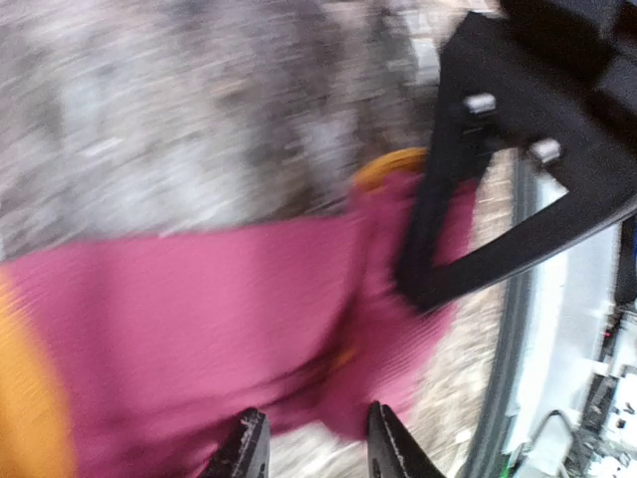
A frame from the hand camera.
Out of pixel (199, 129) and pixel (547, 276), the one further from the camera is pixel (547, 276).
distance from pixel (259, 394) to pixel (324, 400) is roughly 1.0 in
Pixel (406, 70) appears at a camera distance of 4.9 in.
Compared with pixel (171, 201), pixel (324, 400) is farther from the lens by 0.8 in.
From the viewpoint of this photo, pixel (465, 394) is 6.8 in away.
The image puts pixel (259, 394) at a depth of 3.6 in.
